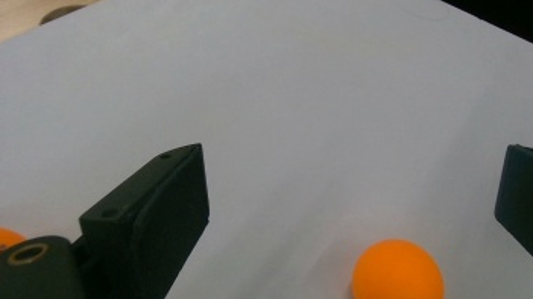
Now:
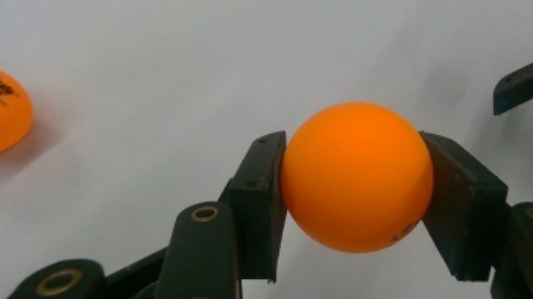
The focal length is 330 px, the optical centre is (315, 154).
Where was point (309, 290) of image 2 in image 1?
out of view
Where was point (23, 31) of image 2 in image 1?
[49, 162]
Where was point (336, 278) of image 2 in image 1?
out of view
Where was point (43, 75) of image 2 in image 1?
[60, 214]
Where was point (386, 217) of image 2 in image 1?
moved
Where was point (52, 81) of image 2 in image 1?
[68, 221]
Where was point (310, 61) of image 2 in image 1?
[349, 182]
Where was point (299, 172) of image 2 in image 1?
moved
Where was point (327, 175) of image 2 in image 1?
moved
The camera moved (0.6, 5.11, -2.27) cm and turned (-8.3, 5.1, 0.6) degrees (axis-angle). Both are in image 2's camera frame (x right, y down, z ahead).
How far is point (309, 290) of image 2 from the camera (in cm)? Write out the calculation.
Match in image 1: out of view, so can't triangulate
Estimated depth ~ 15.8 cm
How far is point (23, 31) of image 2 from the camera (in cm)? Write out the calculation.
Match in image 1: (49, 162)
Lens distortion: small
Without the rotation = (49, 162) rotated by (8.3, -5.1, -0.6) degrees = (-6, 116)
Parallax in y = 116 - 31 = 85 px
Pixels from centre = 116 - 154 = -38 px
Depth = (focal length * move down - pixels from centre * move ahead) / parallax = (330 * 5.11 - (-38) * (-2.27)) / 85 = (1686.3 - 86.26) / 85 = 1600.04 / 85 = 18.8 cm
